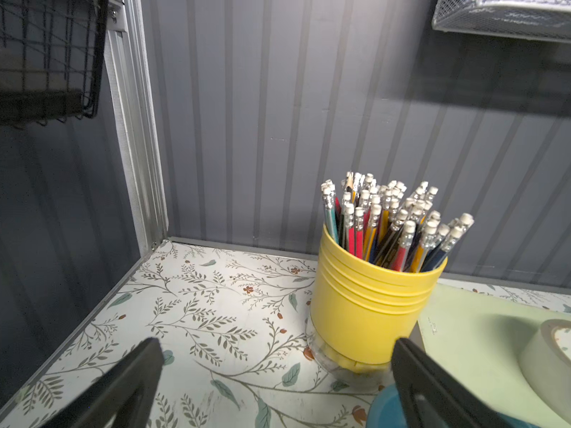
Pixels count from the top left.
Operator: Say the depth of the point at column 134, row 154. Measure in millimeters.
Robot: 405 mm
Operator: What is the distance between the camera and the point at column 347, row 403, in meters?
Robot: 0.256 m
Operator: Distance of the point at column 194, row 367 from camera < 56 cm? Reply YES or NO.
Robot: YES
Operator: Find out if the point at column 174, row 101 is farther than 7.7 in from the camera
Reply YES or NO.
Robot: YES
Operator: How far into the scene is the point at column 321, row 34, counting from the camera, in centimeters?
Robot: 34.8 cm
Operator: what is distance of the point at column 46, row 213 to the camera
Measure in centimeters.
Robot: 27.5 cm
